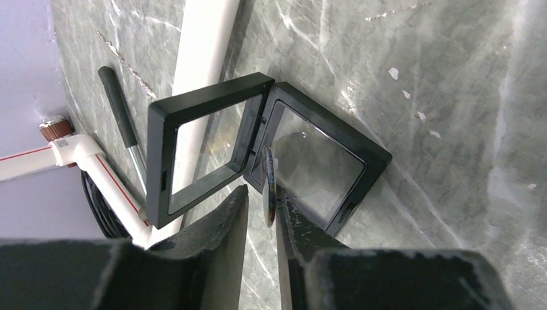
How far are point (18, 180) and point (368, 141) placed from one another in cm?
57.8

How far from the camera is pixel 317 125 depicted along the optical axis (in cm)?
13.9

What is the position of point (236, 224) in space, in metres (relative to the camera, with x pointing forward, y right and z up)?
(0.096, -0.012, -0.023)

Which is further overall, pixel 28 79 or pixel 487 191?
pixel 28 79

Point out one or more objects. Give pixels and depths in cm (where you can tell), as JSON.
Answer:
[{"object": "brooch", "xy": [269, 180]}, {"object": "open black case", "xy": [326, 164], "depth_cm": 15.2}]

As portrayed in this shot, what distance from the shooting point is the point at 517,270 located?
111mm

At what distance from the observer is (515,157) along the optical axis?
10.1 centimetres

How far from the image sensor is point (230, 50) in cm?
17.4

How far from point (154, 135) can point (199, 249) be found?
5.8cm

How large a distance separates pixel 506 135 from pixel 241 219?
9.9 cm

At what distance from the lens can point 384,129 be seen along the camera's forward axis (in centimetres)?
12.8

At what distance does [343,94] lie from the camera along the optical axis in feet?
0.446

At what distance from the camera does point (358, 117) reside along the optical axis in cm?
13.5

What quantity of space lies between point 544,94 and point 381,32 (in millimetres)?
58

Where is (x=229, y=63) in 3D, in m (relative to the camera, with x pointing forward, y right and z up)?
(0.179, -0.027, 0.056)

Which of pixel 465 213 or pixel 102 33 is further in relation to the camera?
pixel 102 33

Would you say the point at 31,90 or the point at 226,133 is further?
the point at 31,90

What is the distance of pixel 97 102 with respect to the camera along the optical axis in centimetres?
34.6
